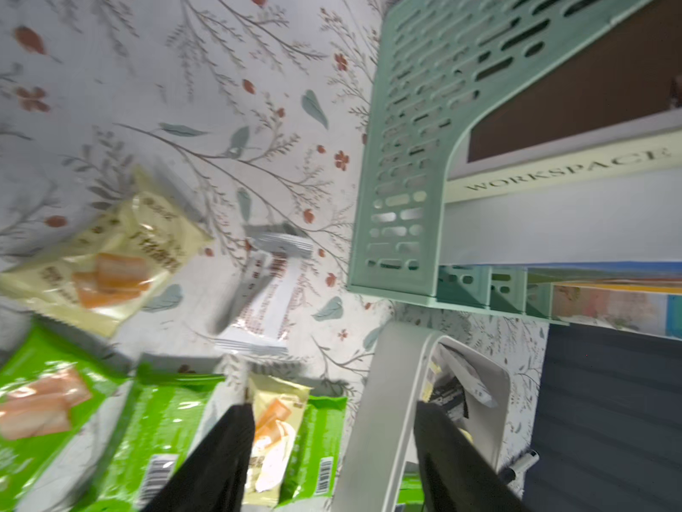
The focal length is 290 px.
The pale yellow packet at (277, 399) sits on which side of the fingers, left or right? The pale yellow packet at (277, 399)? left.
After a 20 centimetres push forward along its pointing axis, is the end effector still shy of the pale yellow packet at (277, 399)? No
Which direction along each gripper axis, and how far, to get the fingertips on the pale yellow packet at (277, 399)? It's 3.7 centimetres left, 8.9 centimetres down and 7.7 centimetres forward in the gripper's frame.
